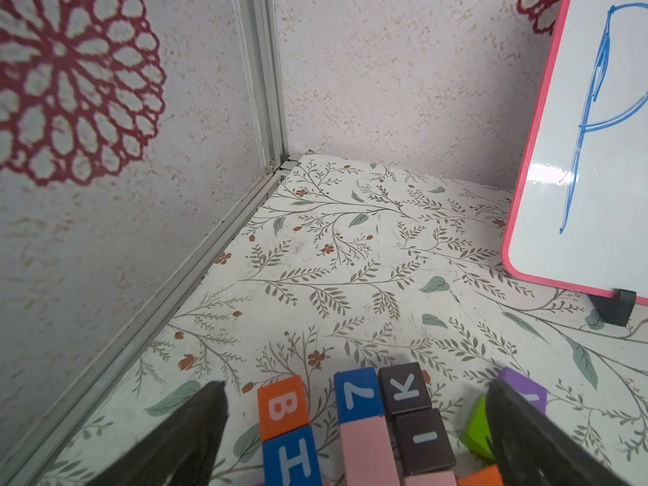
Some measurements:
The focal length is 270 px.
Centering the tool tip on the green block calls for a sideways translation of 7.0 cm right.
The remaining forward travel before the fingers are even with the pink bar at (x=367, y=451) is 2.9 cm.
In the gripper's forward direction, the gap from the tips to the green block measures 3.7 cm.
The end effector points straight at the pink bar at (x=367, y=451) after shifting 0.2 cm right and 8.9 cm down.
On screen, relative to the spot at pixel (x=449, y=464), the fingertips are higher.
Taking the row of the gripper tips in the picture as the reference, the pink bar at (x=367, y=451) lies below it.
